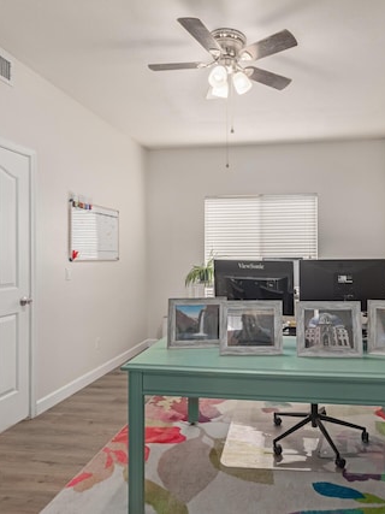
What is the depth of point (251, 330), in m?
1.881
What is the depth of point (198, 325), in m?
1.966
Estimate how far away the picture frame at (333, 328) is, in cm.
183.5
